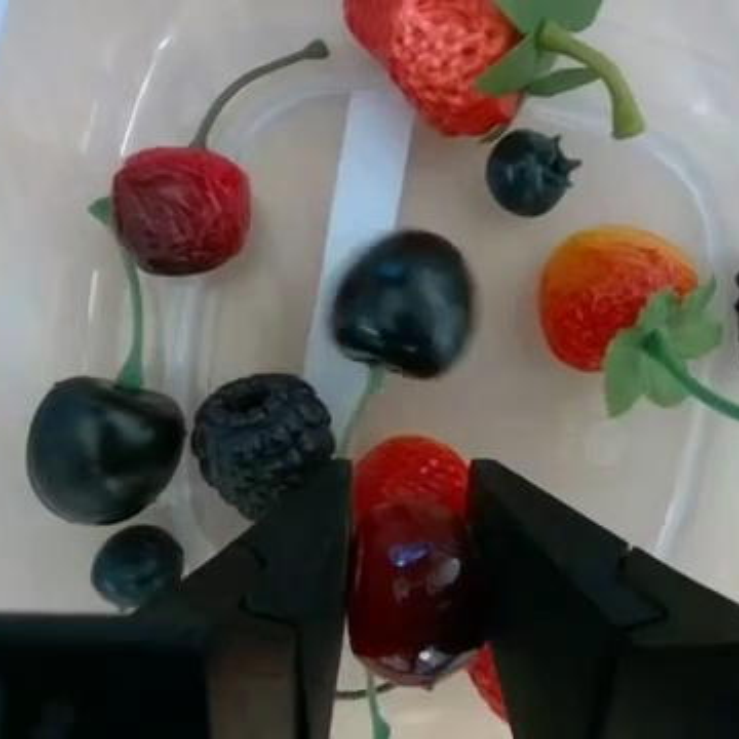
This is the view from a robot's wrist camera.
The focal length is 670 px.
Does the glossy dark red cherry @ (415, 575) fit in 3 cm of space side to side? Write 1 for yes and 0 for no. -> 1
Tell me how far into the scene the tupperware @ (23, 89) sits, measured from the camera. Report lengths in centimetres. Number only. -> 12
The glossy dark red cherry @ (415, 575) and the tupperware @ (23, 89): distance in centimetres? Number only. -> 11
